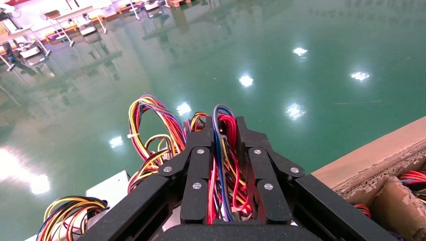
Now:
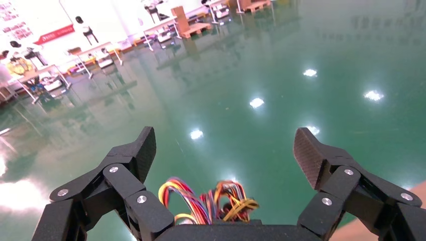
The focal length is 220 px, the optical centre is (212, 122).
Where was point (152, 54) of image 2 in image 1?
[139, 24]
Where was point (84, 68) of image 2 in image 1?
[64, 35]
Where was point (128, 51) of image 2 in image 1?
[112, 19]
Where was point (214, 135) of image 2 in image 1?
[201, 107]
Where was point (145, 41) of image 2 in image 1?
[131, 9]
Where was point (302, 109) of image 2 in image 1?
[290, 83]
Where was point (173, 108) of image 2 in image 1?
[160, 80]
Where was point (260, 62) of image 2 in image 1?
[251, 36]
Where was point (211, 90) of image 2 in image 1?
[200, 62]
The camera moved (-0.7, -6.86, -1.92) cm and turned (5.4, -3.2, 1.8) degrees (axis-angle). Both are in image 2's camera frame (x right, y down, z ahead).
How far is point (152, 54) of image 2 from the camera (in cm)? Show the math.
Match in image 1: (139, 24)
Lens distortion: small
With the camera's turn undone = (139, 24) rotated by (-5.4, 3.2, -1.8) degrees = (152, 51)
Disparity in y = 51 - 54 = -3 px, too small to triangulate
Depth: about 538.9 cm
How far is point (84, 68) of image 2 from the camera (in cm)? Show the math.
Match in image 1: (64, 35)
Lens distortion: small
With the camera's turn undone = (64, 35) rotated by (-5.4, 3.2, -1.8) degrees = (83, 65)
Disparity in y = 65 - 68 = -3 px, too small to triangulate
Depth: about 609.7 cm
